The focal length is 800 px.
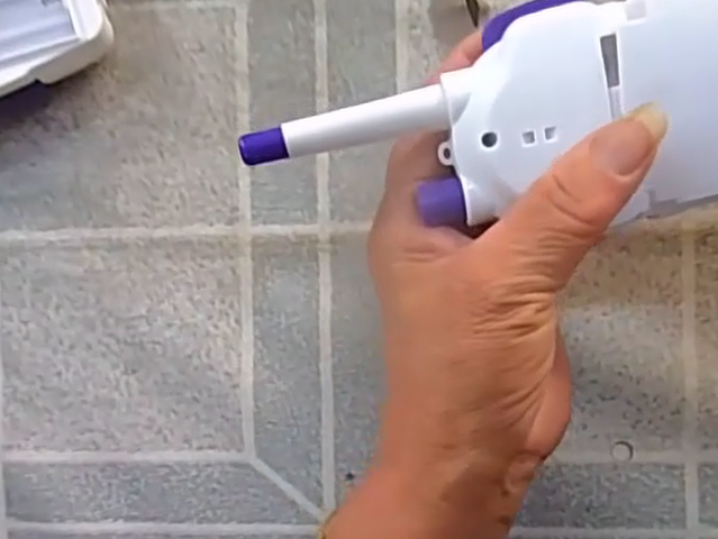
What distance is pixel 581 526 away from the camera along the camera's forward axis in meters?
0.29

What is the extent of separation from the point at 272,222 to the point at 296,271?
0.02 meters

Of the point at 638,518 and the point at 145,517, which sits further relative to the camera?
the point at 145,517

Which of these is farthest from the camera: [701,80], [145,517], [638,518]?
[145,517]

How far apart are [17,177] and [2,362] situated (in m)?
0.07

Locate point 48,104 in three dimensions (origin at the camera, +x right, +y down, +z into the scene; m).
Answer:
(-0.121, -0.063, 0.333)

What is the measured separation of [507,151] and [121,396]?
0.19 metres

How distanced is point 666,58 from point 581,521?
0.17 m

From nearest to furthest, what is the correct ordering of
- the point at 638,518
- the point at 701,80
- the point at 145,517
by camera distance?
the point at 701,80 → the point at 638,518 → the point at 145,517

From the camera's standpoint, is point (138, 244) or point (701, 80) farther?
point (138, 244)

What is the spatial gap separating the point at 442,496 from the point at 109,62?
215 millimetres

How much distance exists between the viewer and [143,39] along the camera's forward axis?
330 mm

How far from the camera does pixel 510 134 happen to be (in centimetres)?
22.9

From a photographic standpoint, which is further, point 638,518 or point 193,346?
point 193,346

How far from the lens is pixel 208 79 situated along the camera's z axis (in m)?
0.33

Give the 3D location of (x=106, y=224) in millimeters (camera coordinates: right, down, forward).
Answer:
(-99, -16, 327)

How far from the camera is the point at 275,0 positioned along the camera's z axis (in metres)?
0.32

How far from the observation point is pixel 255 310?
31.8 centimetres

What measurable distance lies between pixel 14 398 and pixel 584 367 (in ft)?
0.75

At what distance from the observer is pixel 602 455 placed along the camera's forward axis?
29.1 centimetres

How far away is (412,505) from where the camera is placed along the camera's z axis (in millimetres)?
237

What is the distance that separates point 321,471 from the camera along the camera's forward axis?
1.001 feet

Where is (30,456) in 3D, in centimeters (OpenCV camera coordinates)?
(-13.3, 7.7, 32.5)
